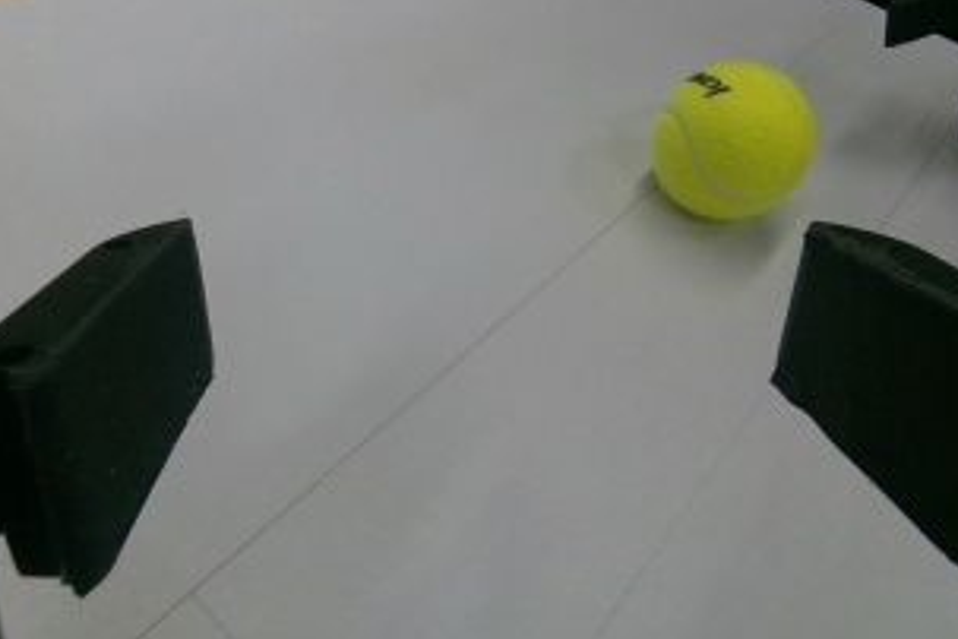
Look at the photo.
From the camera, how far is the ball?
27.0 centimeters
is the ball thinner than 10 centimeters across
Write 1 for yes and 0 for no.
1
